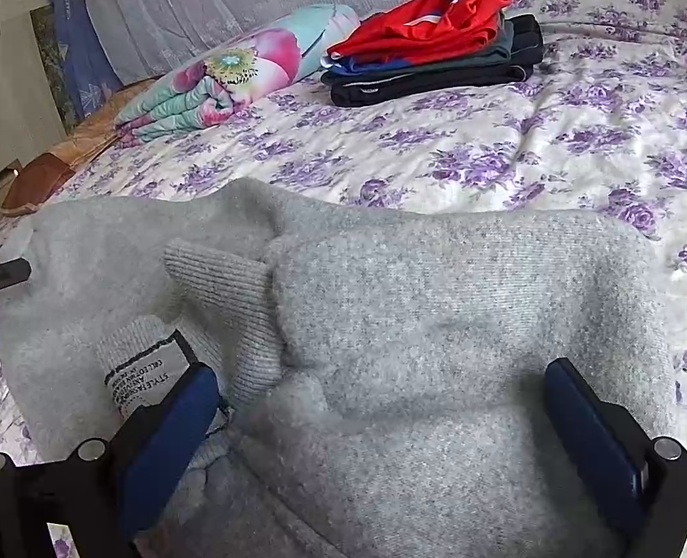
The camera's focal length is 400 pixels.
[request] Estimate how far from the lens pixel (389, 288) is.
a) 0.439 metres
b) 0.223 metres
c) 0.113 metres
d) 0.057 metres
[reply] c
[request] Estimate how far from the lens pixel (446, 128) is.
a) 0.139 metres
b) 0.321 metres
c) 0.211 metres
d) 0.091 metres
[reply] b
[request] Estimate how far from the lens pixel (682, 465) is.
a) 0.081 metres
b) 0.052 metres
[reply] b
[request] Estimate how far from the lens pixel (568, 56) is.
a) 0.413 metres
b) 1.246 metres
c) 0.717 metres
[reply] a
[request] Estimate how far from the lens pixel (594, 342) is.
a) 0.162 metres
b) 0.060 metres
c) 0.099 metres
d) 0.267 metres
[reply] c
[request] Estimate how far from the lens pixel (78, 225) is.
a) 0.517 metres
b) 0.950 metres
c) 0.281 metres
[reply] c
